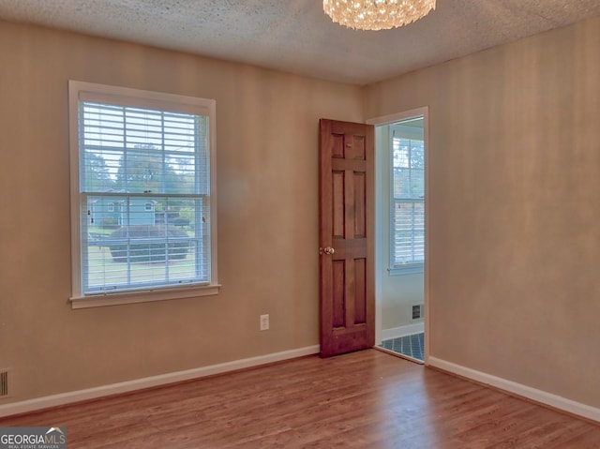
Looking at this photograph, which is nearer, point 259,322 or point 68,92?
point 68,92

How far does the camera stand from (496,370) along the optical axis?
3311 mm

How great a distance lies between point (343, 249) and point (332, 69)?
5.37 ft

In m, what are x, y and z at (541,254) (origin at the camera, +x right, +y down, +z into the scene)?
(1.68, 0.21, 3.03)

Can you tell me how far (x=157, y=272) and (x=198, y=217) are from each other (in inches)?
21.0

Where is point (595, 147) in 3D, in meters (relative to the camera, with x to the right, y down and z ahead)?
(1.87, -0.49, 2.75)

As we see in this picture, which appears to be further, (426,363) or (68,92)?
(426,363)

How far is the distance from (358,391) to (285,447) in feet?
3.12

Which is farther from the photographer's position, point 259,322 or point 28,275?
point 259,322

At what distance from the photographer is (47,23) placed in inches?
112

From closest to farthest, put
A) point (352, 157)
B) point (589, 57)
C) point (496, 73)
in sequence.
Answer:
point (589, 57), point (496, 73), point (352, 157)

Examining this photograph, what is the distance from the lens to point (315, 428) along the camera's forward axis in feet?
8.72

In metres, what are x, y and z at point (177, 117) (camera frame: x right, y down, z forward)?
(-0.96, -0.84, 3.42)

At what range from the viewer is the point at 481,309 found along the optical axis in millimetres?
3422

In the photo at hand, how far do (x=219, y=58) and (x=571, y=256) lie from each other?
118 inches

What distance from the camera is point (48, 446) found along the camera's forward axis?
2.54m

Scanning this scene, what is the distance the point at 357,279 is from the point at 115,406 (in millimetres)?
2318

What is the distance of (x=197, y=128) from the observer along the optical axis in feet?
11.5

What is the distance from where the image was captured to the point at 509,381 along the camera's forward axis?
10.6ft

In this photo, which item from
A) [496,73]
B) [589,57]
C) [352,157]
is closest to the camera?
[589,57]

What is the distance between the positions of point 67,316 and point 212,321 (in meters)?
1.07

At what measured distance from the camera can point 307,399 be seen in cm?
309

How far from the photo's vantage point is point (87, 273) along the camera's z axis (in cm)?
309
